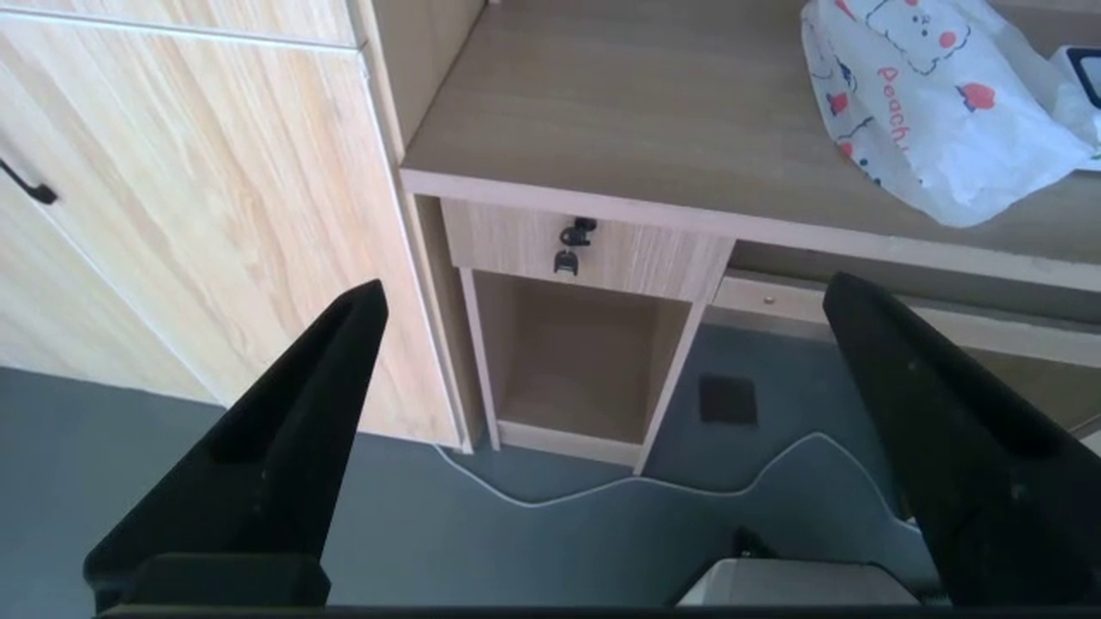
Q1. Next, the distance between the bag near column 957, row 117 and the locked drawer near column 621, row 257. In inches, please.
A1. 12.1 inches.

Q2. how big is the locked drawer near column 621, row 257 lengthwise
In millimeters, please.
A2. 292 millimeters.

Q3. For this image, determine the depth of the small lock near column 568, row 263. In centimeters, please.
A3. 58.6 centimeters.

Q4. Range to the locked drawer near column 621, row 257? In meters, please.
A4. 0.596 meters.

